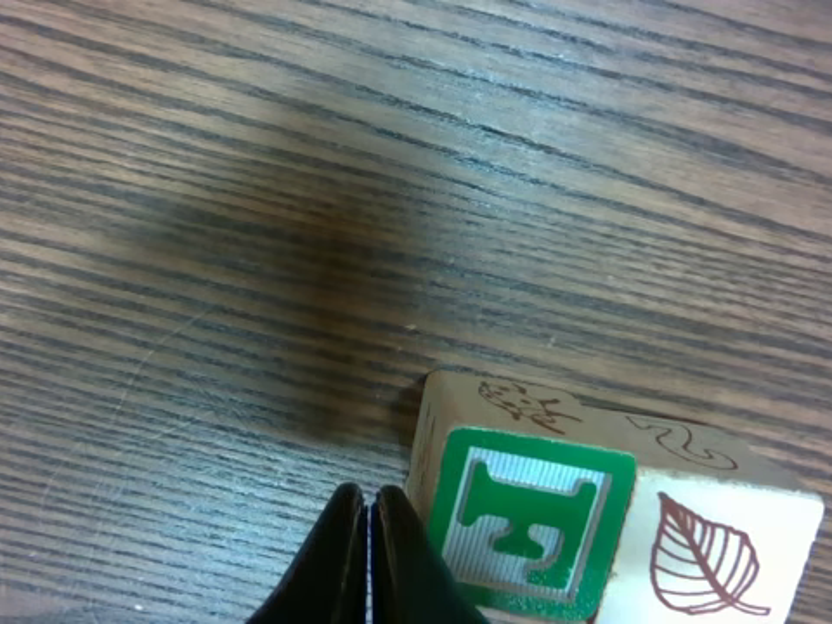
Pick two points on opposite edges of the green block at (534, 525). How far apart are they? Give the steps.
True size ≈ 2.9 cm
Edge pixels: (434, 505), (616, 542)
Size in the image = √((616 − 434)² + (542 − 505)²) = 186 px
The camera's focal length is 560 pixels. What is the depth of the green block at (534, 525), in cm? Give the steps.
Depth = focal length × true size / size in the image = 560 × 2.9 / 186 = 8.7 cm
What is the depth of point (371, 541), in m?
0.085
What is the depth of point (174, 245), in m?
0.109
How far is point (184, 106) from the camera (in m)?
0.105
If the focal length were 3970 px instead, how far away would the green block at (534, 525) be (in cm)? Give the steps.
Depth = focal length × true size / size in the image = 3970 × 2.9 / 186 = 61.9 cm
